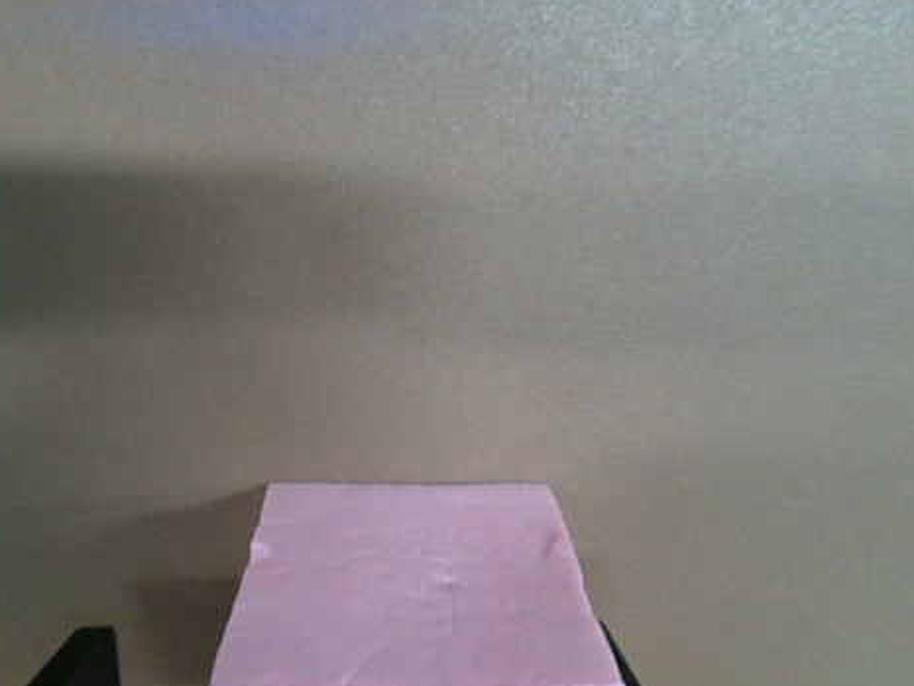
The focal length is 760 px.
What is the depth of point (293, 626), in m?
0.120
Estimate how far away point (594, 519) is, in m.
0.162
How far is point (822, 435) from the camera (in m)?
0.157
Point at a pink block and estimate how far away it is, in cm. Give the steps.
Pixel: (417, 667)
Edges: (219, 654), (610, 654)
Size in pixels = 610 - 219 = 391 px
Real size: about 5.9 cm
Depth = focal length * real size / size in pixels = 760 * 5.9 / 391 = 11.5 cm
